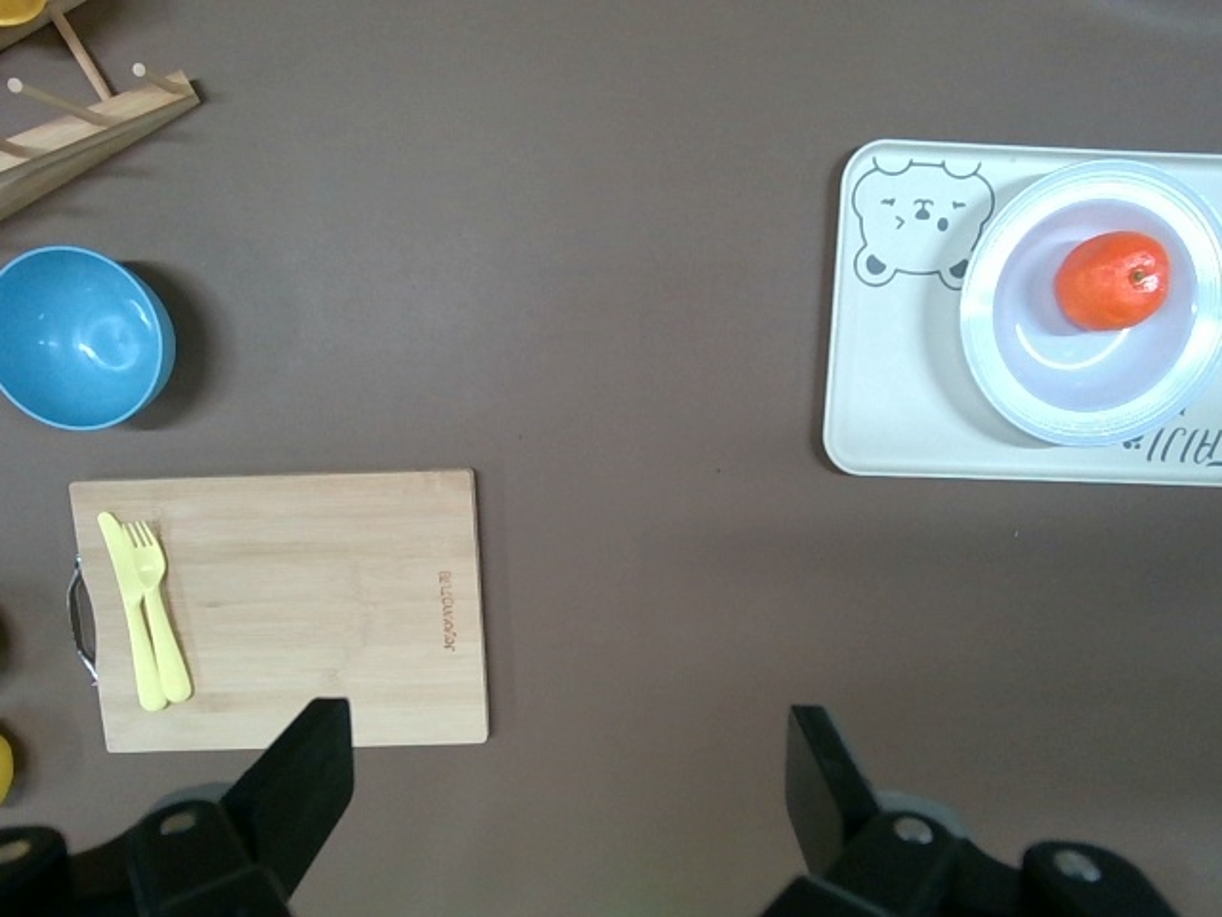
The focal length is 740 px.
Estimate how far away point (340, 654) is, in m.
0.624
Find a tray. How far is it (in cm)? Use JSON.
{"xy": [909, 415], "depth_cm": 61.3}
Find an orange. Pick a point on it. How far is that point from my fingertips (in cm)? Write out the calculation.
Where the fingertips would meet: at (570, 746), depth ≈ 16.4 cm
Orange: at (1114, 277), depth ≈ 54.4 cm
Ahead = object depth − fingertip depth = 54.4 − 16.4 = 38.0 cm
Right of the fingertips ≈ 37.9 cm
Down from the fingertips ≈ -20.2 cm
Total distance = √(ahead² + right² + down²) = √(38.0² + 37.9² + (-20.2)²) = 57.3 cm
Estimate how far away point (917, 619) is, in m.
0.640
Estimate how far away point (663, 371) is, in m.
0.608
